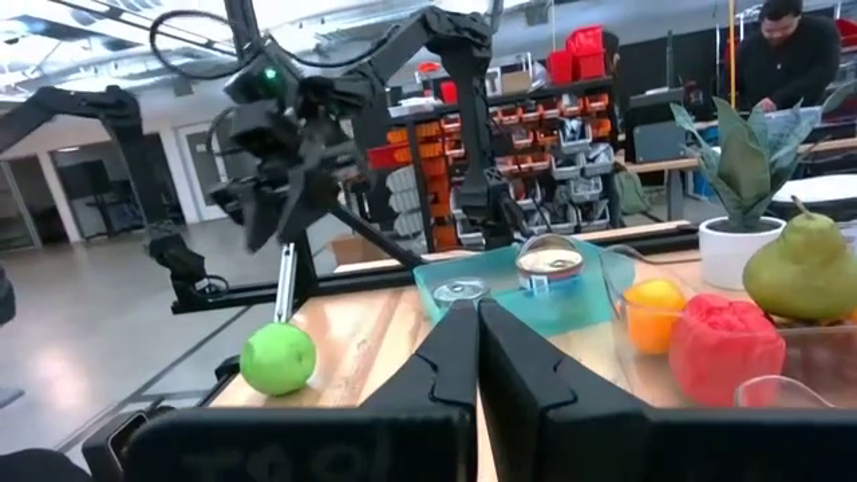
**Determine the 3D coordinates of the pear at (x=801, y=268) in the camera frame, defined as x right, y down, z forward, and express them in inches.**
(11.6, 0.8, 13.5)

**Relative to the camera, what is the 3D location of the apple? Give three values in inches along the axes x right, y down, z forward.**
(-6.5, 4.7, 18.3)

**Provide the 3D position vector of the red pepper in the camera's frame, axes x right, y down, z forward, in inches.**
(8.5, 3.0, 12.4)

